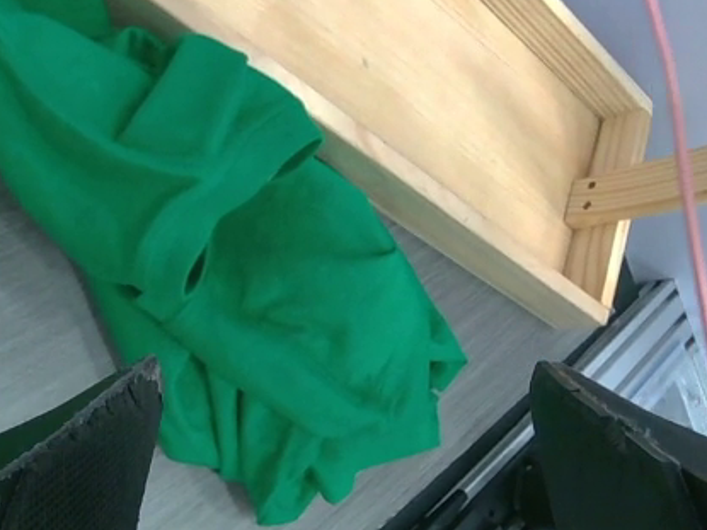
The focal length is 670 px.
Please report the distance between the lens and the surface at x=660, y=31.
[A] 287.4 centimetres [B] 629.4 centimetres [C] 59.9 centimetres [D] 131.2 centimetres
C

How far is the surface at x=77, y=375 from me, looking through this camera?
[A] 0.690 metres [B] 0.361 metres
B

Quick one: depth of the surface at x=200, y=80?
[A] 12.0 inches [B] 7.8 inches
A

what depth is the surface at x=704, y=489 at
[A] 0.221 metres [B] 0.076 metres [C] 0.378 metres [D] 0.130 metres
B

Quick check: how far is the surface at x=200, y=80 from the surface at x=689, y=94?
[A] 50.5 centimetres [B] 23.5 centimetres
A

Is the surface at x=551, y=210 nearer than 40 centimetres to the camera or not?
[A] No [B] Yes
A

